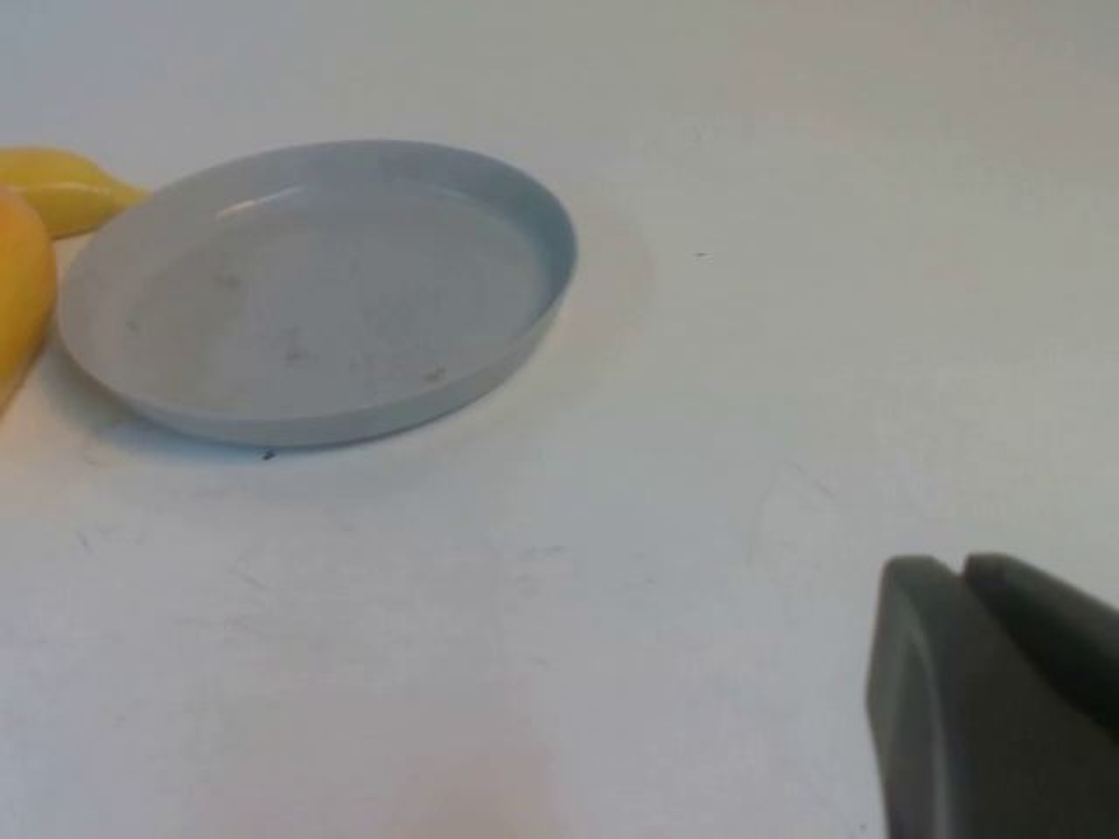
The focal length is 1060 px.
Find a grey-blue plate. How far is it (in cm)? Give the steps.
Location: (317, 287)
Edges: (58, 330), (576, 261)
Apparent span = sqrt((576 - 58)^2 + (330 - 261)^2) = 523 px
Physical span: about 19.1 cm
Distance from the camera = focal length * physical span / apparent span = 1060 * 19.1 / 523 = 38.7 cm
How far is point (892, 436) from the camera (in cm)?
35.4
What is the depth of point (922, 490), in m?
0.334
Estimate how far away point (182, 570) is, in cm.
31.5
